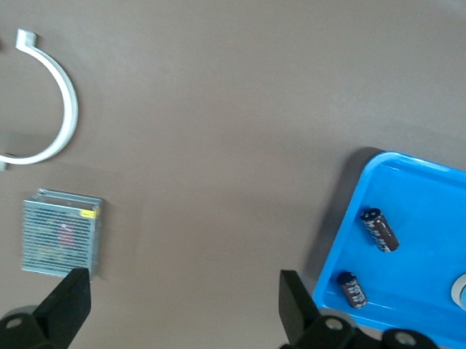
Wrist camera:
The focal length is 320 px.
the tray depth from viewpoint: 503 mm.
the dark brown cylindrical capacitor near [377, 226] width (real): 28 mm.
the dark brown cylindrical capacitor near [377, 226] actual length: 68 mm.
